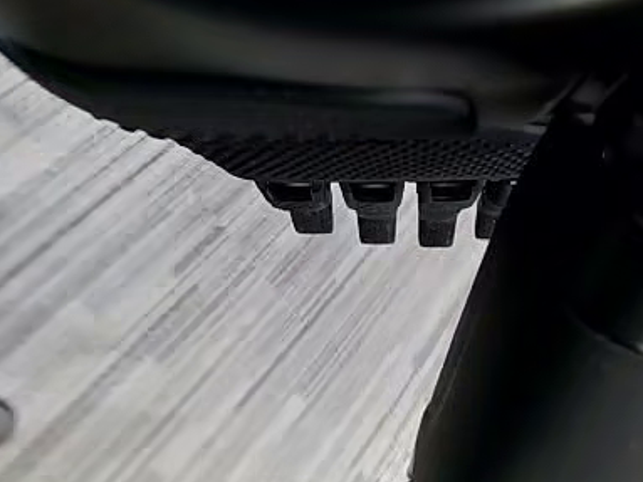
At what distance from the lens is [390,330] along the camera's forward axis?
3.089ft

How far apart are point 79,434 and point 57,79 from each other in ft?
2.105

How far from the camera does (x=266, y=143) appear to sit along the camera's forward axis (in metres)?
0.088

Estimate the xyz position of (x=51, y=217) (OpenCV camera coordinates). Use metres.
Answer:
(-0.275, -0.022, 0.599)

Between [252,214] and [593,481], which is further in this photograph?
[252,214]

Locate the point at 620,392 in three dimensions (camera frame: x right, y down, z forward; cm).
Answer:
(3.5, 1.8, 5.4)

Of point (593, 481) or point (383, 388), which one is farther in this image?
point (383, 388)

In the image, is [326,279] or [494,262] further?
[326,279]

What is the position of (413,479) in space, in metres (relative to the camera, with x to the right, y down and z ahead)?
(0.017, 0.044, 0.089)

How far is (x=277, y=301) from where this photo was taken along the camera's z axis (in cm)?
76.0

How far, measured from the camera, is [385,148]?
0.086m

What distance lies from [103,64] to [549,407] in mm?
66

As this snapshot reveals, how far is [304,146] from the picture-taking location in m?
0.090

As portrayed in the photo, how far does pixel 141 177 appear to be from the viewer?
0.648m

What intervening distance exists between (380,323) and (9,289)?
54.5 cm

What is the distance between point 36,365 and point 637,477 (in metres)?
0.636

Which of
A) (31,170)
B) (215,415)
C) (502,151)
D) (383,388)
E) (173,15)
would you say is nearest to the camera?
(173,15)

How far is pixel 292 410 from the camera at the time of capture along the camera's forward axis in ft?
2.599

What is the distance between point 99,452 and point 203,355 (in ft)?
0.504

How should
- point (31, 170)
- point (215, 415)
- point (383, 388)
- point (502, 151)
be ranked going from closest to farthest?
point (502, 151)
point (31, 170)
point (215, 415)
point (383, 388)

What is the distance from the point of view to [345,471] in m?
0.884

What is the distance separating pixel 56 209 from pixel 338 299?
403 mm

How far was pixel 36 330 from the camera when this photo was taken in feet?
1.940
